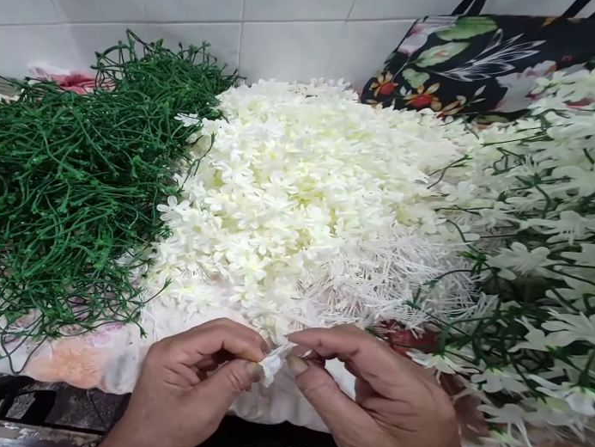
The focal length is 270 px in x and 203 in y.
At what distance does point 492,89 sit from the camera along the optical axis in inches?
18.46

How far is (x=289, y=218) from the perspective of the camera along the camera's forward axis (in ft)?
0.858

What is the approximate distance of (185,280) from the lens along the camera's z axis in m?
0.232

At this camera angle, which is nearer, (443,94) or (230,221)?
(230,221)

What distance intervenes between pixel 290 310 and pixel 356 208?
0.140m

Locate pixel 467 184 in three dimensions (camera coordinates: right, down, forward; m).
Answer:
(0.157, -0.049, 0.356)

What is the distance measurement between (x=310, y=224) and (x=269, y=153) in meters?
0.094

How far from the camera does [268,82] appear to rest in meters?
0.463

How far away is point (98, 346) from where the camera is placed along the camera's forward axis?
18.4 centimetres

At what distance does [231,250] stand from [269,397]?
155 mm

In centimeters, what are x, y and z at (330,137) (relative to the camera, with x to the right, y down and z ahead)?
(2.7, -11.3, 30.9)

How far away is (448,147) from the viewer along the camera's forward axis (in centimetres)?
47.3

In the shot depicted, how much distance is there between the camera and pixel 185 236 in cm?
23.2

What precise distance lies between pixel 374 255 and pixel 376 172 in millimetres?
126

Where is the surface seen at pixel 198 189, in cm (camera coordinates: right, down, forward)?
(-8.9, -4.2, 24.2)

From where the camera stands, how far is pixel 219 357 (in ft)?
0.577

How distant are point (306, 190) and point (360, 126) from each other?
0.115m

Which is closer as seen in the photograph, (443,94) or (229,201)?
(229,201)

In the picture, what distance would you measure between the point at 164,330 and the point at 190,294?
47mm

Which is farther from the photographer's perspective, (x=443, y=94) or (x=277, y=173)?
(x=443, y=94)

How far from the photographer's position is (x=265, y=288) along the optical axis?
10.17 inches
